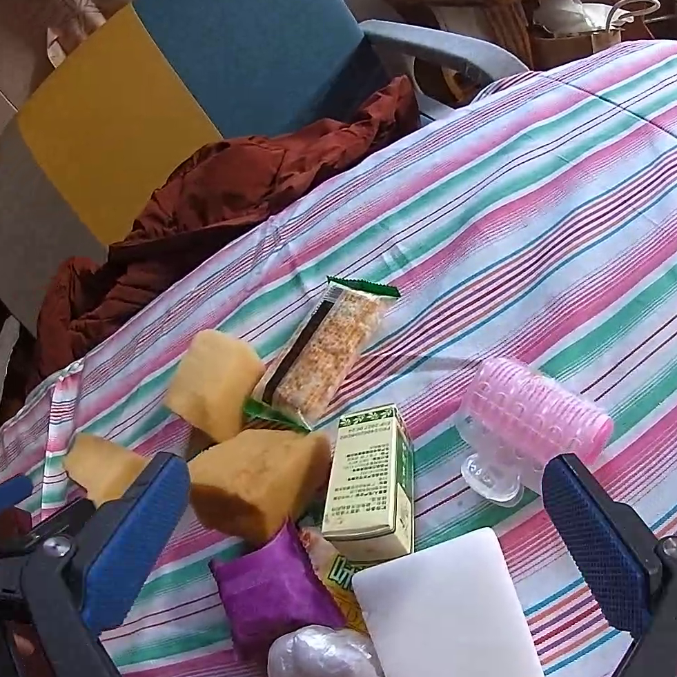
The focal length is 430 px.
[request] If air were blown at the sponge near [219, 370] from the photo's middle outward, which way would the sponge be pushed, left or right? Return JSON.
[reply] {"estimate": "left"}
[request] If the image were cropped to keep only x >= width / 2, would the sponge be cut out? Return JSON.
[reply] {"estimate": "yes"}
